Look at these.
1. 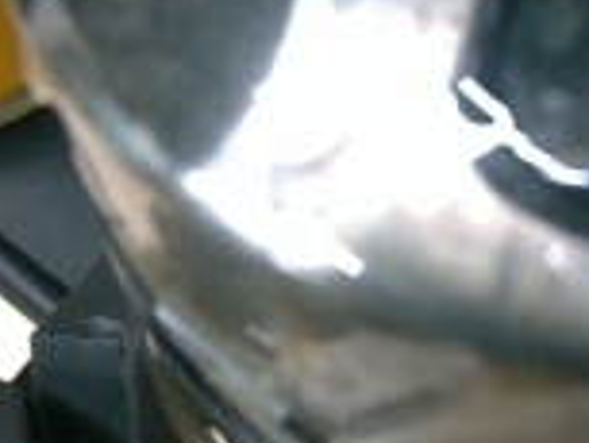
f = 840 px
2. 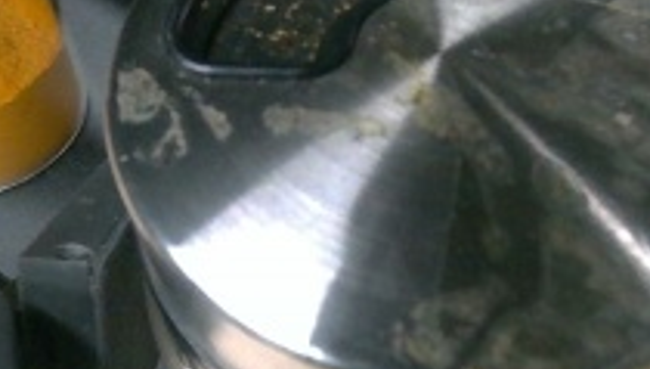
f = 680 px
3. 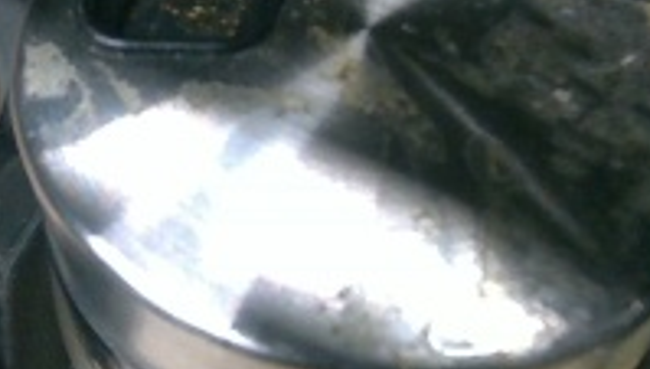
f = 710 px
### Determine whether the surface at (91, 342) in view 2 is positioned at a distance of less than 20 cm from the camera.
Yes

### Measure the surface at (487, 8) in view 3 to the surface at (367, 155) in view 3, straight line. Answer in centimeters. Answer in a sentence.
distance from the surface at (487, 8) in view 3 to the surface at (367, 155) in view 3 is roughly 2.0 cm

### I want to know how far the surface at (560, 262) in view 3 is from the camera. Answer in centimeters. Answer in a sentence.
The surface at (560, 262) in view 3 is at a depth of 5.4 cm.

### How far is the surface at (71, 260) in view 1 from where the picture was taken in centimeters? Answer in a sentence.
The camera is separated from the surface at (71, 260) in view 1 by 17.8 cm.

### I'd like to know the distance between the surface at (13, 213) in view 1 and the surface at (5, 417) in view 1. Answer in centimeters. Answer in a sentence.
The real-world distance between the surface at (13, 213) in view 1 and the surface at (5, 417) in view 1 is approximately 12.2 cm.

